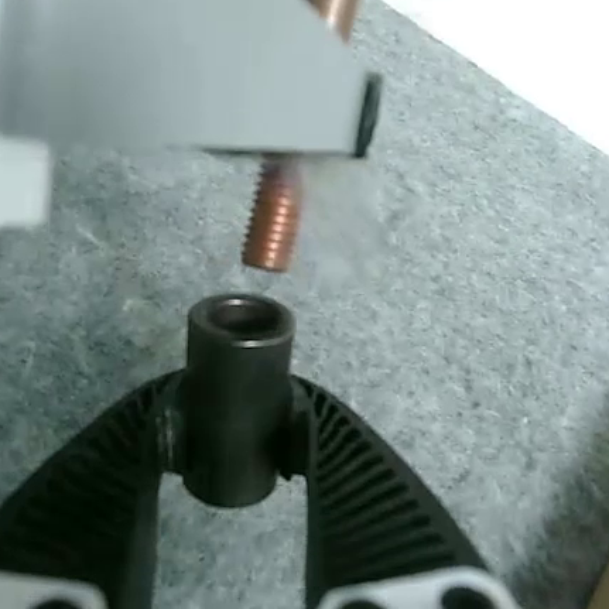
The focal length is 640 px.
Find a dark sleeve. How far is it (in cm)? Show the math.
Pixel: (239, 399)
Opposite edges: (210, 503), (253, 294)
Size in the image = sqrt((253 - 210)^2 + (503 - 294)^2) = 213 px
Real size ≈ 3.8 cm
Distance from the camera = focal length * real size / size in the image = 640 * 3.8 / 213 = 11.4 cm
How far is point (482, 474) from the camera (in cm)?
22.9
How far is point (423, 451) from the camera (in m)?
0.226
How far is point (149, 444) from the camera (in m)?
0.103
